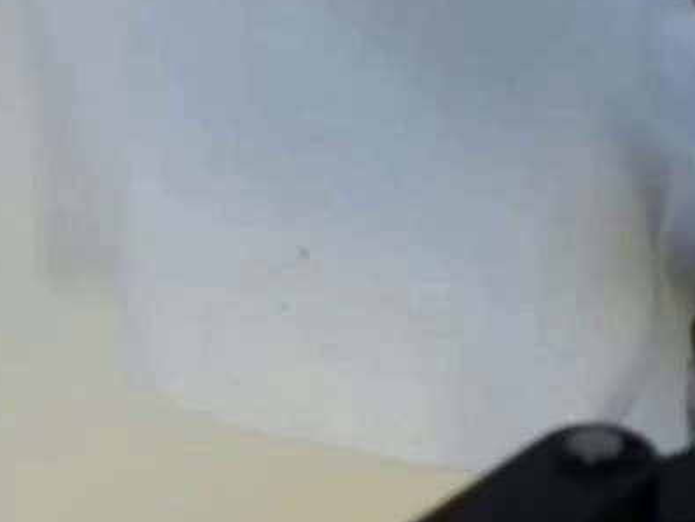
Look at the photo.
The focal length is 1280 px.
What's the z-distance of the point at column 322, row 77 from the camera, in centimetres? 20.7 cm
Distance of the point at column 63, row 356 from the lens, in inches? 9.9 in
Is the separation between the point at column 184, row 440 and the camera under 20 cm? no
